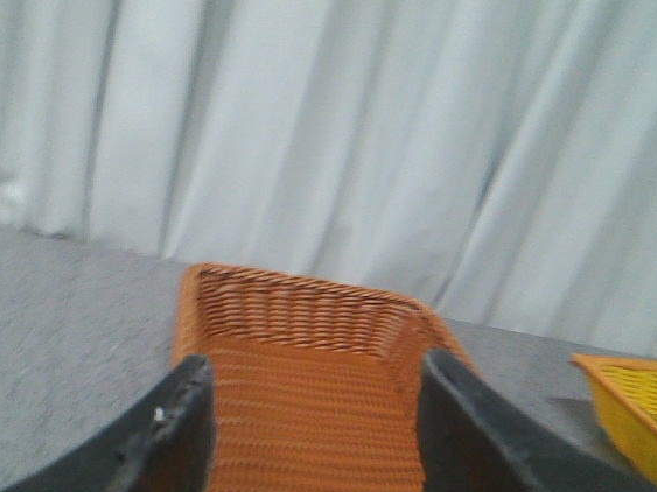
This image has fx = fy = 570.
The distance between the lens and the brown wicker basket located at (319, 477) is 0.386 m.
The TCP must translate sideways to align with the brown wicker basket, by 0.005 m to the right.
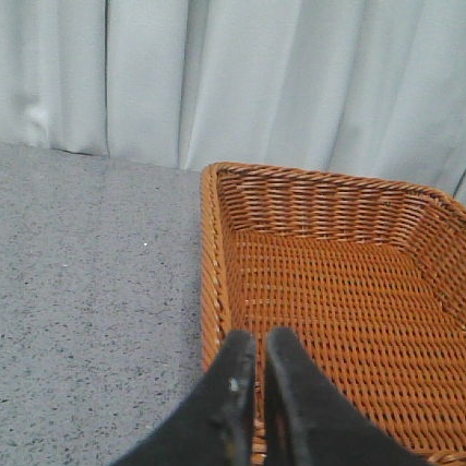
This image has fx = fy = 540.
The distance between the lens and the brown wicker basket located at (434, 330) is 0.406 m.
The TCP must translate sideways to align with the brown wicker basket, by 0.136 m to the right.
